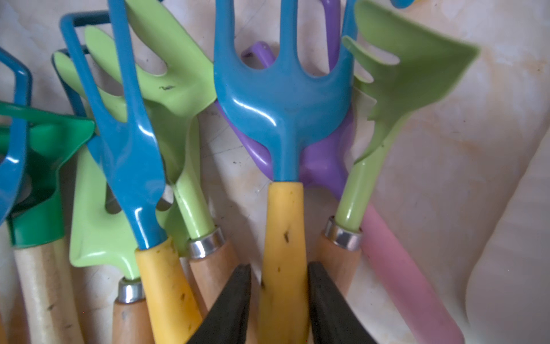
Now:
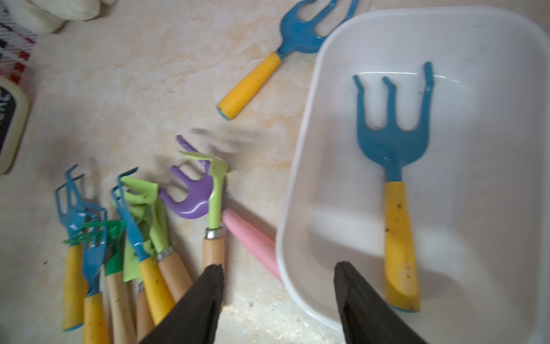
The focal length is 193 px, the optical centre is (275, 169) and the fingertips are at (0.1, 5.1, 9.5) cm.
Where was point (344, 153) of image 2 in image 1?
out of view
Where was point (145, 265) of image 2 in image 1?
[157, 260]
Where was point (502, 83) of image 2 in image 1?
out of view
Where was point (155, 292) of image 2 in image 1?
[178, 320]
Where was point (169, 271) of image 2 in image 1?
[221, 284]
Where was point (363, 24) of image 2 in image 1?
out of view
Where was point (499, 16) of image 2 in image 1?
out of view
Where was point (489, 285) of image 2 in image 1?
out of view
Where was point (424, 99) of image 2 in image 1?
out of view
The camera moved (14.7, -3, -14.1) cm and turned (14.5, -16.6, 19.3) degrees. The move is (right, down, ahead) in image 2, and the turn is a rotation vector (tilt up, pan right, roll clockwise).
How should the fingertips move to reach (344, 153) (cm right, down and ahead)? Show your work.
Match in image 1: out of view, so can't triangulate
Depth: about 21.4 cm
Right of the camera: about 7.6 cm
Down from the camera: about -1.6 cm
From the fingertips = (right, down, depth) - fingertips = (7.6, -1.6, 21.4) - (0.1, 5.1, 9.5) = (7.5, -6.7, 11.9) cm
Between the fingers? no
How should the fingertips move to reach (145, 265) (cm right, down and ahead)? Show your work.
Match in image 1: (157, 260)
Lens distortion: small
Corrected for the turn = (157, 260) rotated by (-14.5, 16.6, -19.3) degrees = (255, 343)
Parallax in x = 255 - 145 = 110 px
Pixels from centre = 255 - 275 = -20 px
Depth = (focal length * move right - pixels from centre * move ahead) / parallax = (193 * 14.7 - (-20) * (-14.1)) / 110 = (2837.1 - 282) / 110 = 2555.1 / 110 = 23.2 cm
Right of the camera: about -15.8 cm
Down from the camera: about 10.9 cm
From the fingertips = (right, down, depth) - fingertips = (-15.8, 10.9, 23.2) - (0.1, 5.1, 9.5) = (-15.9, 5.8, 13.7) cm
Between the fingers? no
